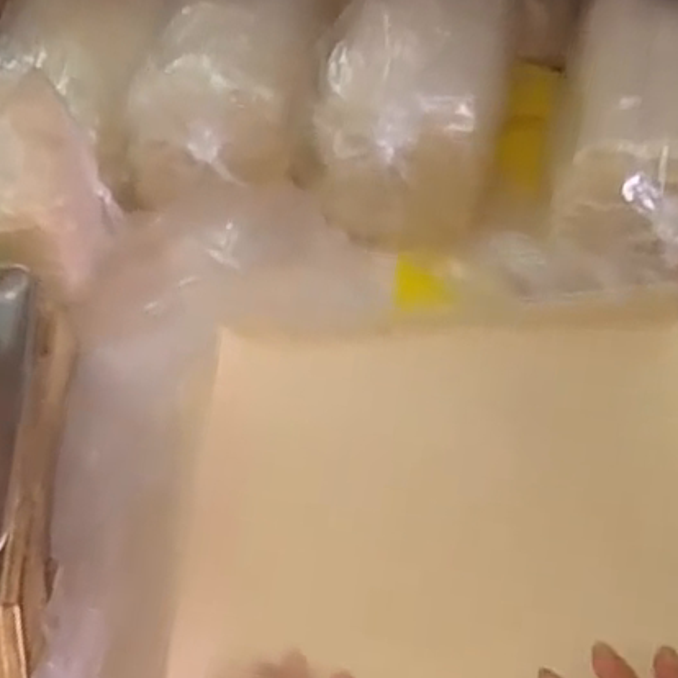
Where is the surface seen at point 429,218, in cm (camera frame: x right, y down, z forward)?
(7.1, -9.3, 78.4)

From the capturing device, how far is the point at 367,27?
76.4 centimetres

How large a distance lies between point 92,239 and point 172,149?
0.313ft

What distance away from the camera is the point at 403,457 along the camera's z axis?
2.091ft

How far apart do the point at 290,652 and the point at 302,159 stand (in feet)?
1.356

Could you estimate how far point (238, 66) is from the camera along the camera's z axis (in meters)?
0.749

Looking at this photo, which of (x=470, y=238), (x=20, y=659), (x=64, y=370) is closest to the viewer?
(x=20, y=659)

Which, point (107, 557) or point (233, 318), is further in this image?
point (233, 318)

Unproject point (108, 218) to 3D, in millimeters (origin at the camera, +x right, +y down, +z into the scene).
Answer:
(-191, -98, 803)

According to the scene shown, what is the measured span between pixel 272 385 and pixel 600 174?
27.3 cm

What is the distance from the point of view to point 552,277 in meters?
0.711

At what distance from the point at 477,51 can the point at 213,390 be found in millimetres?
340

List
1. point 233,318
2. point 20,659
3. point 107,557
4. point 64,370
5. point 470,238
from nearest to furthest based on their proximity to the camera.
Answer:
point 20,659, point 107,557, point 64,370, point 233,318, point 470,238

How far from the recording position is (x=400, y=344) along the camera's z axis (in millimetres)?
703

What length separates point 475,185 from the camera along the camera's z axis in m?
0.787

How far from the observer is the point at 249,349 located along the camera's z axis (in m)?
0.695

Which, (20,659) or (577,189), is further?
(577,189)

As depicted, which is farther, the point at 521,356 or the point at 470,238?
the point at 470,238

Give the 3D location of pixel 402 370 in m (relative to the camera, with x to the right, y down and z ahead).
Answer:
(0.044, 0.024, 0.688)

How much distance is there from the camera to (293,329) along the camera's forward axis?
0.712 meters

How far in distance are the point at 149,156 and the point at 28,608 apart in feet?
1.342

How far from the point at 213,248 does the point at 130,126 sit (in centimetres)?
15.4

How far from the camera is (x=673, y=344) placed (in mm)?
667
